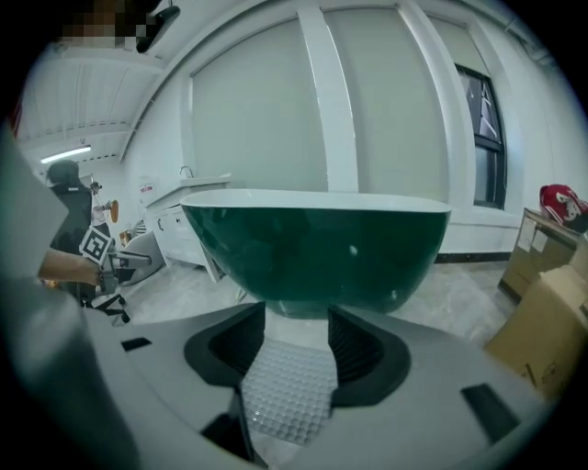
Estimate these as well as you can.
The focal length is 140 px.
- Tell me if the spot at pixel (x=244, y=148) is nearer to the camera than 0.77 m. True or false?
- false
- Is the spot at pixel (x=401, y=313) located more distant from the camera compared to the spot at pixel (x=173, y=279)? True or false?
- false
- Say whether the spot at pixel (x=260, y=203) sits closer to the lens than the spot at pixel (x=258, y=187) does. True or false?
- true
- Tell me the distance between the camera and the spot at pixel (x=178, y=293). Give it in m.
- roughly 0.886 m
- distance camera the spot at pixel (x=174, y=198)
Give it in m.
- roughly 0.812 m
